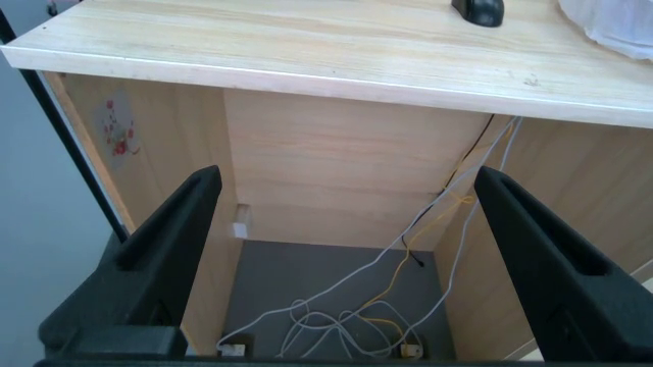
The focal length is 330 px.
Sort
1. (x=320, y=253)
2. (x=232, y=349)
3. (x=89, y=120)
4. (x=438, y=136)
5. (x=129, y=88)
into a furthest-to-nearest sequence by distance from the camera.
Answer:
(x=320, y=253)
(x=232, y=349)
(x=438, y=136)
(x=129, y=88)
(x=89, y=120)

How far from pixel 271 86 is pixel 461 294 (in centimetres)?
101.9

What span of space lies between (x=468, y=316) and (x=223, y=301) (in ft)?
2.45

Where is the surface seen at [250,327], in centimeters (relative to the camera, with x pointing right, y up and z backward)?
(-23.6, -43.7, -107.5)

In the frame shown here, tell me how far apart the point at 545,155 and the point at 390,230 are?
1.891 feet

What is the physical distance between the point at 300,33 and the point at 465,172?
2.663ft

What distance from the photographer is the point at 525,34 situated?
0.41 meters

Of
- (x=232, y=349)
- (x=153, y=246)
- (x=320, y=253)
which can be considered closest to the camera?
(x=153, y=246)

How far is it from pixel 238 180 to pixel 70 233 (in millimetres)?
558

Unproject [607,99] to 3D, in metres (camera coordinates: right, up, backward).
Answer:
(0.250, 0.081, -0.295)

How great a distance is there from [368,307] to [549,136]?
0.75 meters

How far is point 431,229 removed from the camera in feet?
3.94

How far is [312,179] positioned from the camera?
3.423ft

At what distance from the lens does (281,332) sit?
42.31 inches

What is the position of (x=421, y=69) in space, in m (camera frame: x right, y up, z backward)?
(0.086, 0.106, -0.295)

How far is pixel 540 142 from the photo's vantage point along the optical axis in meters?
0.77

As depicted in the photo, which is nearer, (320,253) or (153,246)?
(153,246)

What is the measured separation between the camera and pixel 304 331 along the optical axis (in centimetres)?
108.3

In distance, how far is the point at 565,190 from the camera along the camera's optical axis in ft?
2.28

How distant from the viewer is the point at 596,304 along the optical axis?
0.07 metres

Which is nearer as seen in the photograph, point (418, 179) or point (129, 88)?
point (129, 88)

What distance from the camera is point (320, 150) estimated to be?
960 mm
